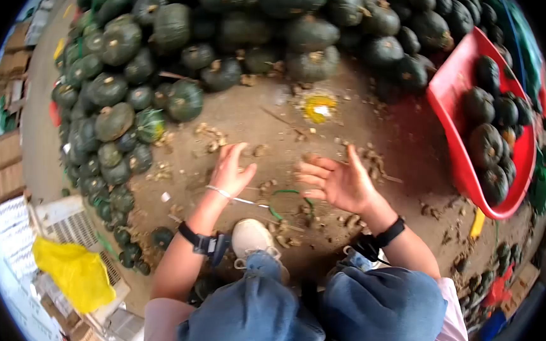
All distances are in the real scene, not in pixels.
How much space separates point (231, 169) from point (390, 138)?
385 mm

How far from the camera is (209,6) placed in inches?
9.24

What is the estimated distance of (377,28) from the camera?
267 mm

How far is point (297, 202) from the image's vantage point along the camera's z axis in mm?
487

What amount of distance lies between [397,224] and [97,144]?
72.5 centimetres

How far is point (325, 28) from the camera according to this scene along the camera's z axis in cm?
27.4

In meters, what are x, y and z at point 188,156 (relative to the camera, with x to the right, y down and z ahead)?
(-0.231, -0.037, 0.494)

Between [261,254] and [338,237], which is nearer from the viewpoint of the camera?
[261,254]

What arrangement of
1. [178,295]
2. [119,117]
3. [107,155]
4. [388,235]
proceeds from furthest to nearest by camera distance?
[107,155], [119,117], [388,235], [178,295]

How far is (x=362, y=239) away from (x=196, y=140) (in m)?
0.46

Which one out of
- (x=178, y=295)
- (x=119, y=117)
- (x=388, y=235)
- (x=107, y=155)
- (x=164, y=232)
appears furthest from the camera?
(x=164, y=232)

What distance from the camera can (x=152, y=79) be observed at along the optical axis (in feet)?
1.31

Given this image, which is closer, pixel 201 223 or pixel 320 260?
pixel 201 223

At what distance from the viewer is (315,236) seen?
49.7 centimetres

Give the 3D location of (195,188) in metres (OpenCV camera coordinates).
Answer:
(-0.212, 0.051, 0.506)

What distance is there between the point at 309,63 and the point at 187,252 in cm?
42.8

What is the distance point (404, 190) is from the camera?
445 mm

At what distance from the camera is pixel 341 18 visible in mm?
250

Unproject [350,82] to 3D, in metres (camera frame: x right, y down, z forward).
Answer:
(0.189, -0.214, 0.409)

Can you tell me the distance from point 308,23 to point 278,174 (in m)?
0.34

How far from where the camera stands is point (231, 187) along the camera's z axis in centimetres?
36.1

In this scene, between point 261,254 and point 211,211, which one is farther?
point 261,254

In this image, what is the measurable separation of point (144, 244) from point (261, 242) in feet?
1.55
